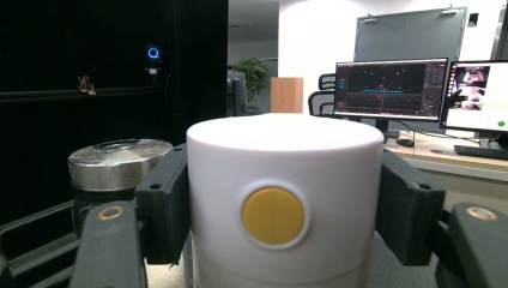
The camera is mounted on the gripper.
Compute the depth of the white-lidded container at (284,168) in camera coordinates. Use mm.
The white-lidded container at (284,168) has a depth from the camera of 60 millimeters.
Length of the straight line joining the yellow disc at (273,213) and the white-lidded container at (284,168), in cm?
The 3D distance between the yellow disc at (273,213) and the white-lidded container at (284,168) comes to 1.1 centimeters.
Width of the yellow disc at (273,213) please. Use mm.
The yellow disc at (273,213) has a width of 15 millimeters.
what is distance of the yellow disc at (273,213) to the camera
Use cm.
Relative to the camera, the yellow disc at (273,213) sits at a depth of 6.2 centimeters.
